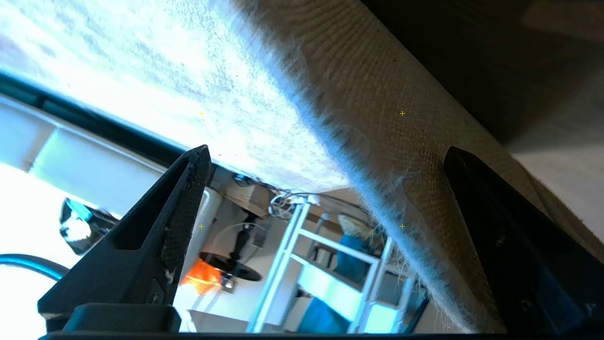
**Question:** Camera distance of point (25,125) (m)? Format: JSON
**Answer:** {"value_m": 1.34}

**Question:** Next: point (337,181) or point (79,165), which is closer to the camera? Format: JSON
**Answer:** {"value": "point (337,181)"}

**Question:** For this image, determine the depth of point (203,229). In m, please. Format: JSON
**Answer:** {"value_m": 1.60}

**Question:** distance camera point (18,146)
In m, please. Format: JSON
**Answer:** {"value_m": 1.32}

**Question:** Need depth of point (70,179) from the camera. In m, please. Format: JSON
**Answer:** {"value_m": 1.35}

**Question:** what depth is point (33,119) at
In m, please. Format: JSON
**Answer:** {"value_m": 1.35}

